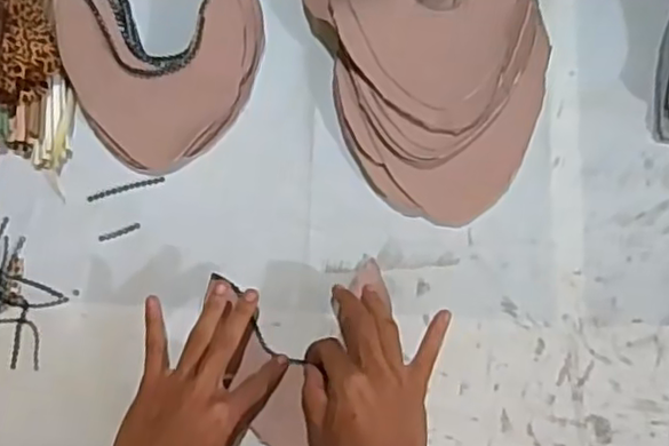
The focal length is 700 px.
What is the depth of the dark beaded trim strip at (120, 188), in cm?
63.7
